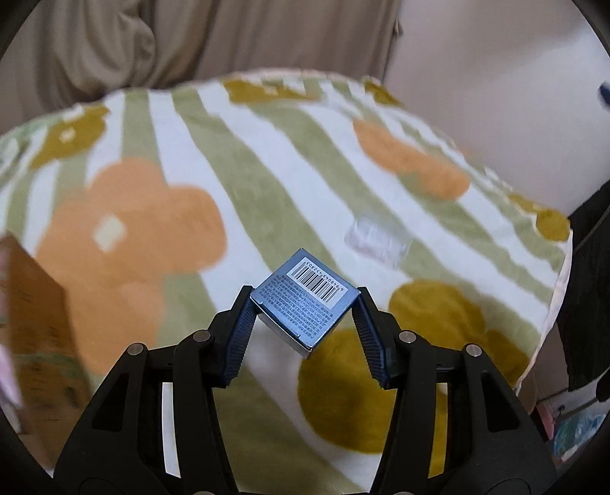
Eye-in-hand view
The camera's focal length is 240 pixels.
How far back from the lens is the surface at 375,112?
573 mm
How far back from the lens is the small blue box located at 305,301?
95 mm
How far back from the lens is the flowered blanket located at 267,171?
310 mm
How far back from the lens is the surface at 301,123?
389 mm
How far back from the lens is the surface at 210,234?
233 mm
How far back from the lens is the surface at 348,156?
376 mm
